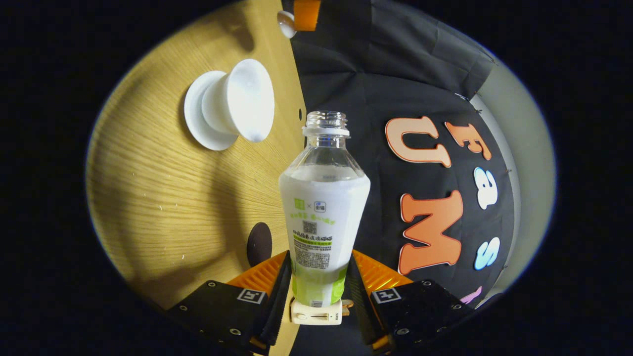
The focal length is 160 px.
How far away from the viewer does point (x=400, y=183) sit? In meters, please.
0.503 m
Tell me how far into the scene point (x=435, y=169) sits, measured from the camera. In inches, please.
19.3 in
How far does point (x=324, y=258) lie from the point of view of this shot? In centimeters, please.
9.5 cm
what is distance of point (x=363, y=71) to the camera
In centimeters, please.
54.8 cm
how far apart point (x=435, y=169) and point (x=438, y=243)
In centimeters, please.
32.2 cm
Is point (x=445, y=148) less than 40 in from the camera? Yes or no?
yes
